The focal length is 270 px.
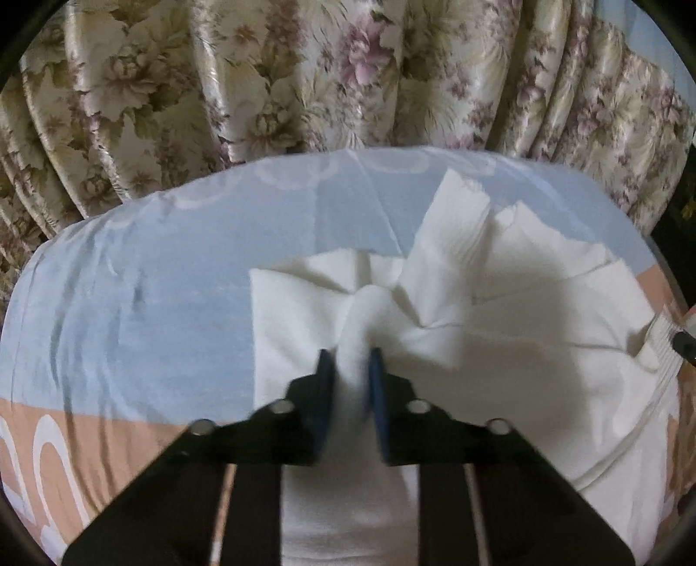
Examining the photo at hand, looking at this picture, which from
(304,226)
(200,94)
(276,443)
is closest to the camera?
(276,443)

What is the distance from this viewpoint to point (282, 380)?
0.131 m

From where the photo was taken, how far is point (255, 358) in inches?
5.47

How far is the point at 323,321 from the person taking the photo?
14.2cm

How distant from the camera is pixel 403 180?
246 millimetres

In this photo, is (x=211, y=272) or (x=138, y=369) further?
(x=211, y=272)

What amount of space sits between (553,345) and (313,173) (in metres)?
0.254

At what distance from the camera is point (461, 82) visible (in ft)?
1.100

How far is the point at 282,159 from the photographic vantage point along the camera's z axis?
262 millimetres

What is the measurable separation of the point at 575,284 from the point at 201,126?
613mm

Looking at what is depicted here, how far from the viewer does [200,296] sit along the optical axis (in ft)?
0.548

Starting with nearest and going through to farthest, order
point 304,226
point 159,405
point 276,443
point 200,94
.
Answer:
point 276,443 < point 159,405 < point 304,226 < point 200,94

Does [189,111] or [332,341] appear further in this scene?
[189,111]

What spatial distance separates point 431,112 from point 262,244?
1.471 ft

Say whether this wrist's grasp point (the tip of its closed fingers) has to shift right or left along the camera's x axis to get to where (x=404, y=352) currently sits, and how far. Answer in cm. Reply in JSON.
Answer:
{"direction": "right", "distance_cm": 2.9}

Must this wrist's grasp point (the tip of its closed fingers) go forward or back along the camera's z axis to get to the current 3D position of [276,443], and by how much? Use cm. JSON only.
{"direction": "back", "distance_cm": 6.7}

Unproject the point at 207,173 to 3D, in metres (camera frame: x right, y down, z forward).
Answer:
(-0.305, -0.245, 0.488)

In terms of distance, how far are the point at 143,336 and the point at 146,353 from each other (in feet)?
0.045

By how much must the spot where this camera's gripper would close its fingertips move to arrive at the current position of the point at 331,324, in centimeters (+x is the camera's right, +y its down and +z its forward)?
(-0.9, -1.5, 1.0)

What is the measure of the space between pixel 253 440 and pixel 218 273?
0.143 meters

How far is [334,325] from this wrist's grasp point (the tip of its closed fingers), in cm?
1.8

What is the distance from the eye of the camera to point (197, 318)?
15.8 cm

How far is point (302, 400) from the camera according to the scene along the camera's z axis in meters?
0.083

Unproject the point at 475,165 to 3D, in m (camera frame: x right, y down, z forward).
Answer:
(0.155, -0.146, 0.275)

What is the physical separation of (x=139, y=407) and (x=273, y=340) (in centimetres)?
10.6

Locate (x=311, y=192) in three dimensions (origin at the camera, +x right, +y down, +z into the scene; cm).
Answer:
(-3.3, -8.4, 23.0)

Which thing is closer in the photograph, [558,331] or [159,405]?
[159,405]
